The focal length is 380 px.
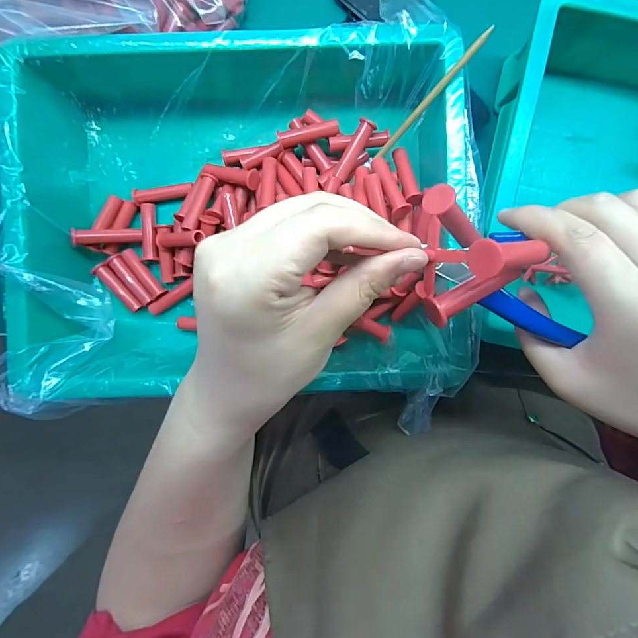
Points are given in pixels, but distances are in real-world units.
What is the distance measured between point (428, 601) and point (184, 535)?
138 mm

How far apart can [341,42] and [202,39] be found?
9.9 centimetres

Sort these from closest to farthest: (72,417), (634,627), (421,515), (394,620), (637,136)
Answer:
1. (634,627)
2. (394,620)
3. (421,515)
4. (637,136)
5. (72,417)

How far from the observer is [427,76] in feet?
0.881

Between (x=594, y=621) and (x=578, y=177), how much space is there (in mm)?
345

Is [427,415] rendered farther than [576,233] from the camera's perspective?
Yes

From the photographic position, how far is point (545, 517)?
0.150m

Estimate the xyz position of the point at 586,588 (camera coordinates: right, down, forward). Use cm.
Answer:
(8.1, 7.9, 11.9)

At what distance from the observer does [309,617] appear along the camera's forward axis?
0.168m

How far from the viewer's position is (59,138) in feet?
1.013

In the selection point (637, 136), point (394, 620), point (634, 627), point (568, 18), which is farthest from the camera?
point (637, 136)

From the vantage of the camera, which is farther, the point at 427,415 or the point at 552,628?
the point at 427,415

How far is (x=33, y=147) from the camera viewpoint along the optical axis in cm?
29.0

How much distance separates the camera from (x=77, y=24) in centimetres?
28.0

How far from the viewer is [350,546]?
183 millimetres

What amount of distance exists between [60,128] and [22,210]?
0.258ft

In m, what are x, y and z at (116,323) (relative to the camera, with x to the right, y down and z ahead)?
(-0.163, 0.001, 0.323)

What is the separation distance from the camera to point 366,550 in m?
0.177

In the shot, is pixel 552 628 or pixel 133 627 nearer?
pixel 552 628

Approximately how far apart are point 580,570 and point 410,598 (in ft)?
0.210

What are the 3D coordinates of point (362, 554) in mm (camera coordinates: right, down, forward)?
(20, 100, 177)

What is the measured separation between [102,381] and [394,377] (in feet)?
0.706

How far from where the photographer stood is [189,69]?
0.896 feet
